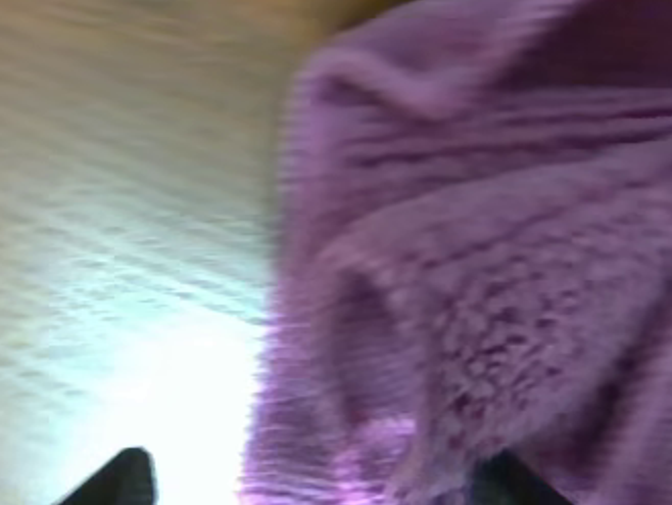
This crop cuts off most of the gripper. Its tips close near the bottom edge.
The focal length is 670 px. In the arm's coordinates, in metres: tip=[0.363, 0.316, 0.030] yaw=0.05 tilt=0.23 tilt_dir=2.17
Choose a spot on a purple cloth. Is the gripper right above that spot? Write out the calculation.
Purple cloth: at (621, 258)
Going straight down, the gripper lands at: (313, 449)
Gap right in the picture ≈ 0.043 m
Gap up in the picture ≈ 0.034 m
Picture right, in the arm's axes = (cos(yaw), sin(yaw)) = (cos(0.05), sin(0.05)) = (0.999, 0.050)
Picture up, in the arm's axes = (-sin(yaw), cos(yaw)) = (-0.050, 0.999)
Move = gap right × picture right + gap up × picture up = 0.043 × (0.999, 0.050) + 0.034 × (-0.050, 0.999) = (0.041, 0.036) m
Target = tip + move = (0.363, 0.316) + (0.041, 0.036) = (0.404, 0.352) m
Distance to move = √(0.041² + 0.036²) = 0.055 m
Lined up (within 0.02 m)? 0.055 ≥ 0.02, so no
